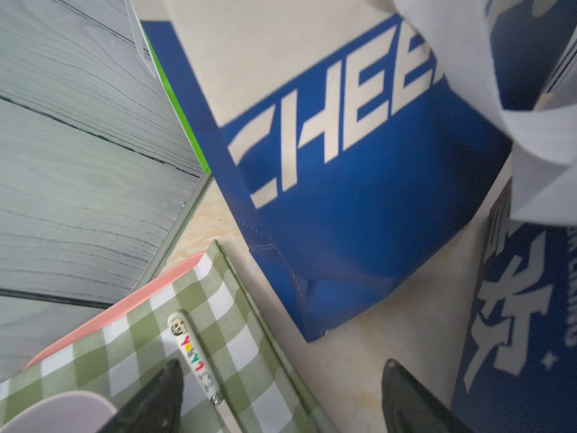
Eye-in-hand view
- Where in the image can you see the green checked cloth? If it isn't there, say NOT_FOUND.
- <129, 356>
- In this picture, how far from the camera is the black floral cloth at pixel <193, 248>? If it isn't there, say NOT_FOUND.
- NOT_FOUND
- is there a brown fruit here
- no
